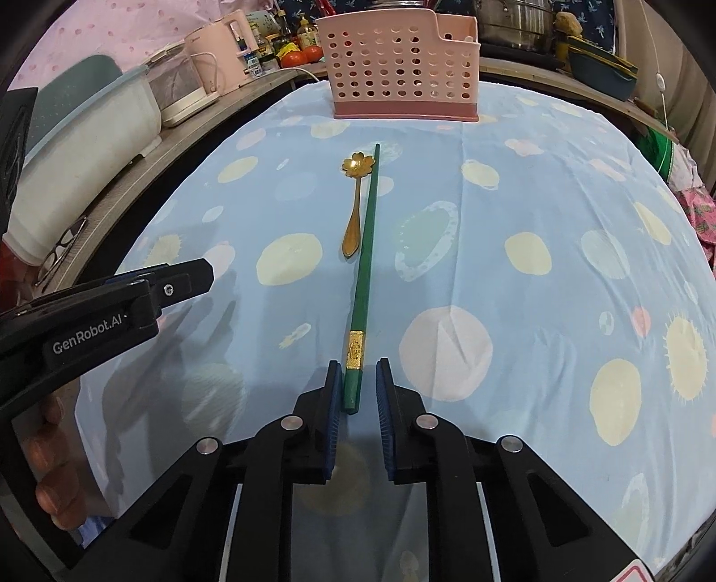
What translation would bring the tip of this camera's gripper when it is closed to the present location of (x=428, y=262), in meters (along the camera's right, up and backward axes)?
(0.039, 0.059, -0.029)

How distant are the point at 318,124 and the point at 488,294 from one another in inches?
11.45

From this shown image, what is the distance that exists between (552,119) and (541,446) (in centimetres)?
41.9

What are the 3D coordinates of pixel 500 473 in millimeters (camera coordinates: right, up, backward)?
(38, -47, -57)

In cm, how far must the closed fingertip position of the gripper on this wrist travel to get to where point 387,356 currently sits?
1.6

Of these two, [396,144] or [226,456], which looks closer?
[226,456]

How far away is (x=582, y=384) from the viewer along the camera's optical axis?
0.338 ft

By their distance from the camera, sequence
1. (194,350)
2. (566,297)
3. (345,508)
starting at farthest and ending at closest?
(194,350) > (566,297) > (345,508)

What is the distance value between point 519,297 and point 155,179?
452mm

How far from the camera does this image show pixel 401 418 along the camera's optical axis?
0.081 m

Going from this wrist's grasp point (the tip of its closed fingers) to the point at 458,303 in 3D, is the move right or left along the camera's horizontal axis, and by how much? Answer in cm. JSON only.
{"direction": "right", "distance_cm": 5.1}

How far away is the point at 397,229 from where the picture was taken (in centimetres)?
17.7

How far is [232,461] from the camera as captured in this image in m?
0.064

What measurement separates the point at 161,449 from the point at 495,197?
28.6cm

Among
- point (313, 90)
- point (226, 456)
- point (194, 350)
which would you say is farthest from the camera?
point (313, 90)

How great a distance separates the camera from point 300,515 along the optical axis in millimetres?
96

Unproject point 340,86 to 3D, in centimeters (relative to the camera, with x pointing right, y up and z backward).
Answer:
(-2.4, 26.7, -27.0)

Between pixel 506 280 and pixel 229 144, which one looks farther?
pixel 229 144

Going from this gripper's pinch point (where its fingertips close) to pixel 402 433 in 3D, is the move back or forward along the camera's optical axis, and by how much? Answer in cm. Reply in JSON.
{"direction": "back", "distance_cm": 5.4}

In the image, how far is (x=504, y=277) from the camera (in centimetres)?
14.5

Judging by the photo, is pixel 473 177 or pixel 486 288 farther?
pixel 473 177

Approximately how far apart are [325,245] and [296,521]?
0.533 ft

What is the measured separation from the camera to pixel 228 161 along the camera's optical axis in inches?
11.52

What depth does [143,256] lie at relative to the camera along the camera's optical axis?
0.743ft

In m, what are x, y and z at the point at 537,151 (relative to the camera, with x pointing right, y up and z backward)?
(0.181, 0.153, -0.209)

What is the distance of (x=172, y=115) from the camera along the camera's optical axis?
43.8cm

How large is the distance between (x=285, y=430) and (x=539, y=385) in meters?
0.115
